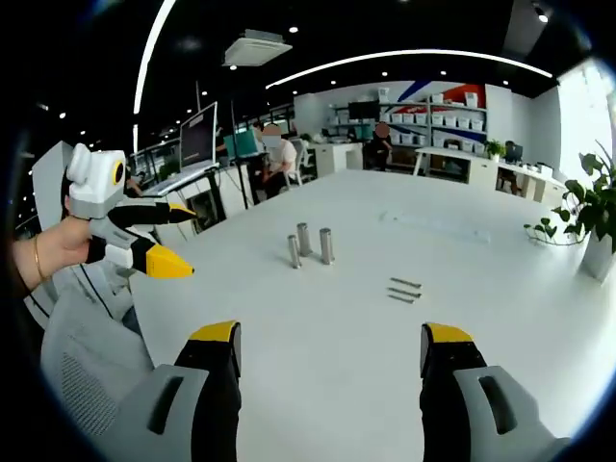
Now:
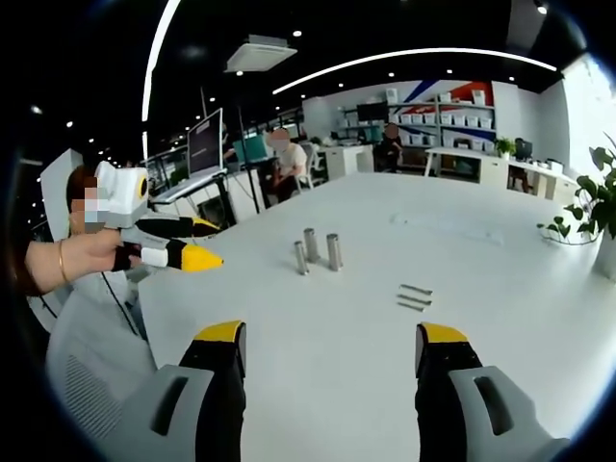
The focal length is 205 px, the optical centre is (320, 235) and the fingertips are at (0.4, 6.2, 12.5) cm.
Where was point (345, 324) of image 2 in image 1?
[338, 316]
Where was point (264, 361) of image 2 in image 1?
[259, 358]
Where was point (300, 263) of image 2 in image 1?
[293, 257]
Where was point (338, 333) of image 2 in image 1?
[332, 325]
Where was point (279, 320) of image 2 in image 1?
[274, 313]
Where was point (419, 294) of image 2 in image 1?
[408, 287]
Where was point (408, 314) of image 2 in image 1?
[399, 307]
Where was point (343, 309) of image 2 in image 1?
[336, 301]
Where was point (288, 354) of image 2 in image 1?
[283, 349]
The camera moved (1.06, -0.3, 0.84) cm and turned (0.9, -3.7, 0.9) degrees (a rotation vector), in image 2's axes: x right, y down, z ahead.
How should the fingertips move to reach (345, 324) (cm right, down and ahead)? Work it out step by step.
Same point in image 1: (338, 316)
Lens distortion: small
Corrected for the turn = (338, 316) rotated by (-0.9, 3.7, -0.9) degrees = (353, 320)
Shift in x = 353 - 345 = 8 px, too small to triangulate
Estimated depth ≈ 25.0 cm
Right of the camera ≈ 3.3 cm
Down from the camera ≈ 11.8 cm
From the fingertips = (right, down, depth) - fingertips = (3.3, 11.8, 25.0) - (0.4, 6.2, 12.5) = (2.9, 5.6, 12.5) cm
Would the fingertips close on that exact spot? no
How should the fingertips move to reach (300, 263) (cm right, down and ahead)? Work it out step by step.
Same point in image 1: (293, 257)
Lens distortion: small
Corrected for the turn = (293, 257) rotated by (-0.9, 3.7, -0.9) degrees = (307, 260)
Shift in x = 307 - 300 = 7 px, too small to triangulate
Estimated depth ≈ 35.9 cm
Right of the camera = (x - centre x) × depth / focal length = (300 - 320) × 35.9 / 205 = -3.5 cm
Down from the camera = (y - centre y) × depth / focal length = (263 - 235) × 35.9 / 205 = 4.9 cm
From the fingertips = (right, down, depth) - fingertips = (-3.5, 4.9, 35.9) - (0.4, 6.2, 12.5) = (-3.9, -1.3, 23.4) cm
Would the fingertips close on that exact spot? no
